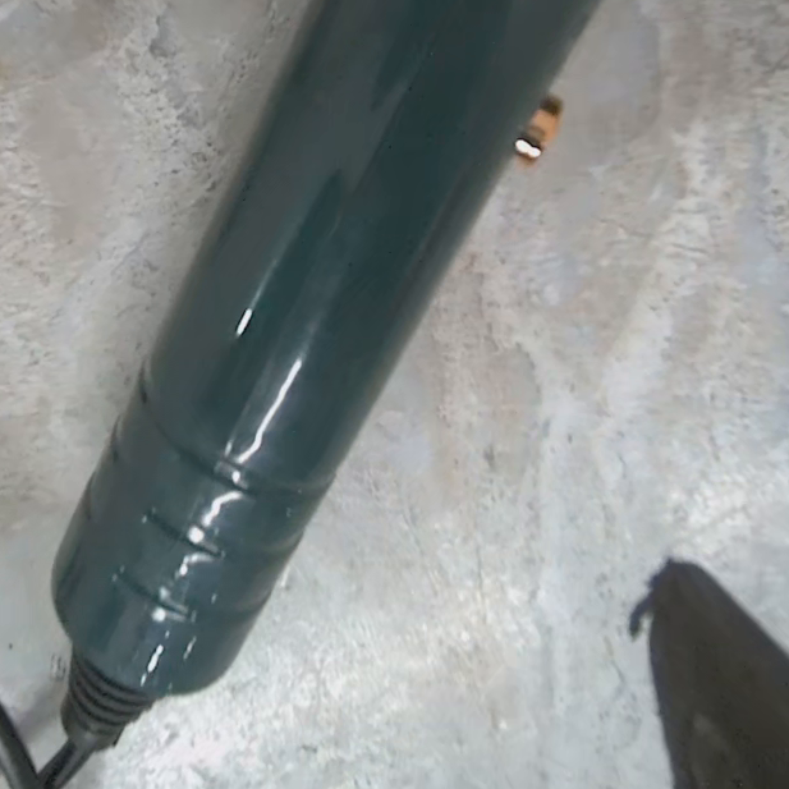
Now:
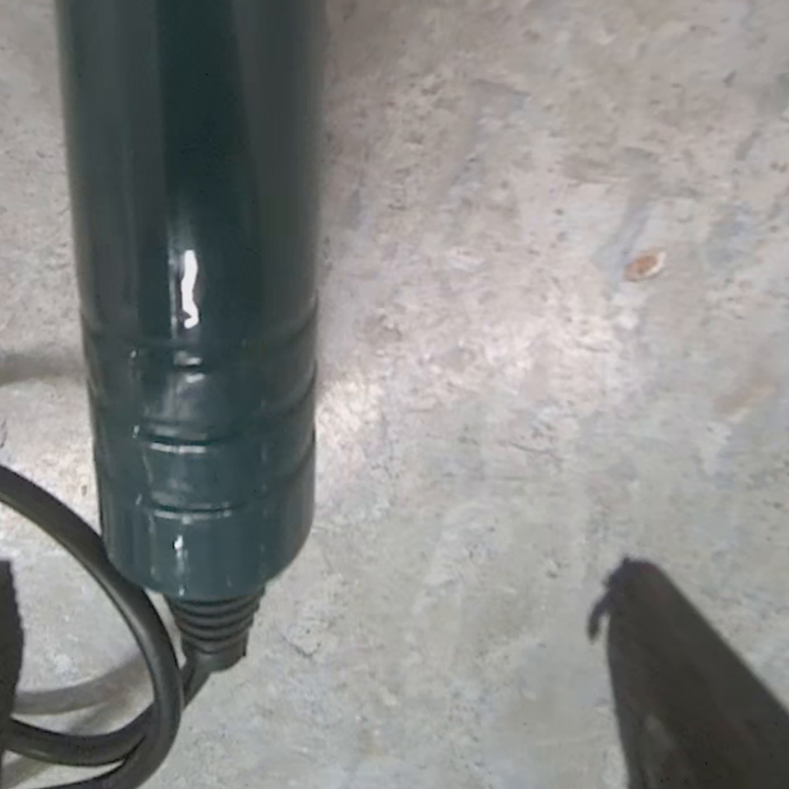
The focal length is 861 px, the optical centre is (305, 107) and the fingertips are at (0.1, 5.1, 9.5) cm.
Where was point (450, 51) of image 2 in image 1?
[726, 519]
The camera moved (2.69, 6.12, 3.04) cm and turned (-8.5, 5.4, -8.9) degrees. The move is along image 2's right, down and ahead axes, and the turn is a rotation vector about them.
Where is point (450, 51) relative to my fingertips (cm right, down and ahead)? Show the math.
Match in image 1: (726, 519)
Lens distortion: small, but non-square pixels can throw off triangulation
Depth by eye ~ 13.3 cm
Right of the camera = (x - centre x) * depth / focal length = (450 - 305) * 13.3 / 861 = 2.2 cm
Down from the camera = (y - centre y) * depth / focal length = (51 - 107) * 13.3 / 861 = -0.9 cm
Offset = (right, down, depth) - fingertips = (2.2, -0.9, 13.3) - (0.1, 5.1, 9.5) = (2.1, -6.0, 3.8) cm
Between the fingers? no
